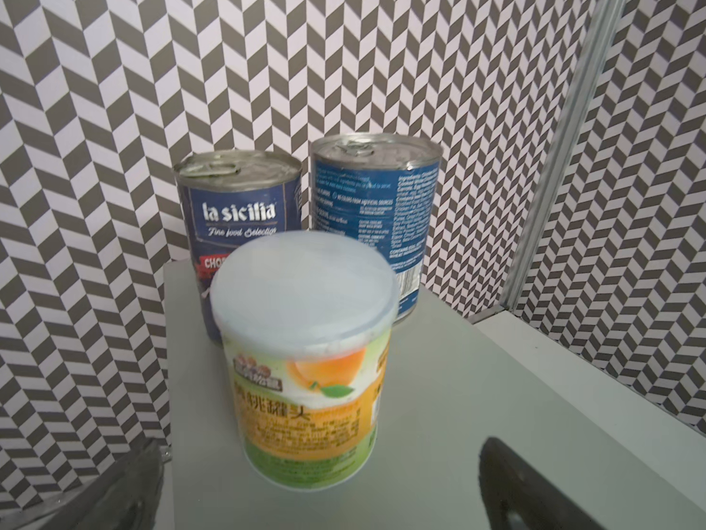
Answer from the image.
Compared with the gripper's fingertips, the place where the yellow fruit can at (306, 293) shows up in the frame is higher.
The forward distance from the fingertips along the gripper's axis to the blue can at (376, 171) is 119 mm.
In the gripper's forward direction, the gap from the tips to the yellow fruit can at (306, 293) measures 42 mm.
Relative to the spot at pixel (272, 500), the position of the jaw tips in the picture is higher.
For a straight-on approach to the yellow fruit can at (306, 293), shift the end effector 2 mm left and 27 mm up.
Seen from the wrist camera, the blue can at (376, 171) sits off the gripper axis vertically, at 55 mm up.
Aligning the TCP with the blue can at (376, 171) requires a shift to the right.
